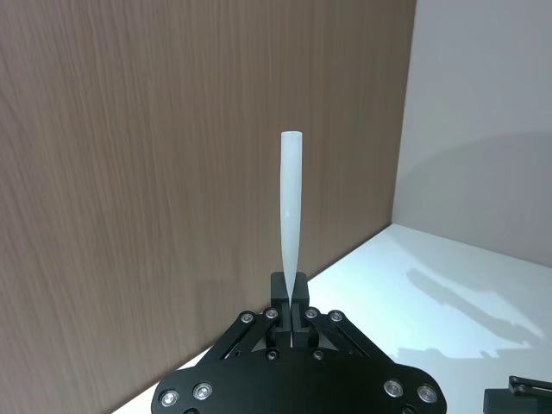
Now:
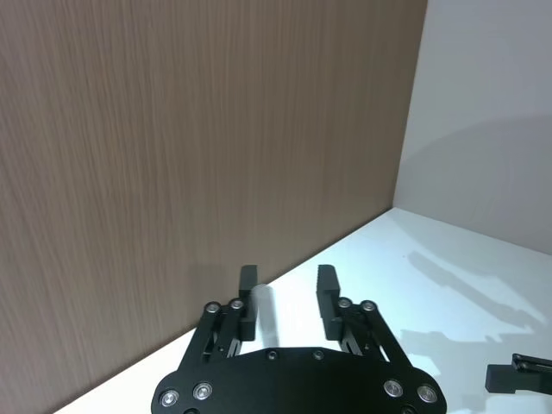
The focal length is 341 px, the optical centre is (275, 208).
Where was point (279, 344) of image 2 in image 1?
hidden
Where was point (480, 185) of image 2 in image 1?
[476, 199]
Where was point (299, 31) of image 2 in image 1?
[290, 67]
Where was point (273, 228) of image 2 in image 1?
[273, 251]
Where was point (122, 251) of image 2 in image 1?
[128, 282]
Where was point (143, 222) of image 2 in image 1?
[147, 254]
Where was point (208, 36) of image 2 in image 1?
[203, 81]
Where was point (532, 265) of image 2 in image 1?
[530, 278]
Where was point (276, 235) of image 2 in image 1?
[276, 258]
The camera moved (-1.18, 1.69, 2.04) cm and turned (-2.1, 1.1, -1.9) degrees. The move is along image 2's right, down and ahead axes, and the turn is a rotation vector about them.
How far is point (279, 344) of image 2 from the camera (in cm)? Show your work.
Match in image 1: hidden, so can't triangulate
Depth ≈ 39.4 cm
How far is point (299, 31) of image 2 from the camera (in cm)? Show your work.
Match in image 1: (290, 67)
Lens distortion: small
With the camera's turn undone = (290, 67) rotated by (2.1, -1.1, 1.9) degrees = (289, 53)
Shift in y = 53 − 31 = 22 px
Pixels from centre = 53 − 208 = -155 px
Depth = (focal length × move down − pixels from centre × move ahead) ÷ shift = (341 × 1.69 − (-155) × 2.04) ÷ 22 = (576.29 − (-316.2)) ÷ 22 = 892.49 ÷ 22 = 40.6 cm
